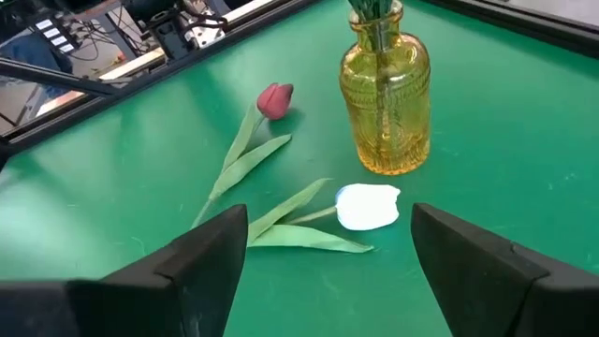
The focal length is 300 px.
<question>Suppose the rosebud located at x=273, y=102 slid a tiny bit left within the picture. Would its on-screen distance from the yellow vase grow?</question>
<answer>yes</answer>
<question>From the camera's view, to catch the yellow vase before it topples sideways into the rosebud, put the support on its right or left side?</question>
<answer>left</answer>
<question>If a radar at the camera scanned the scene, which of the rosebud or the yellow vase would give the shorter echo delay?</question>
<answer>the yellow vase</answer>
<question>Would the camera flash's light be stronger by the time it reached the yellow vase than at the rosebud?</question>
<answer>yes</answer>
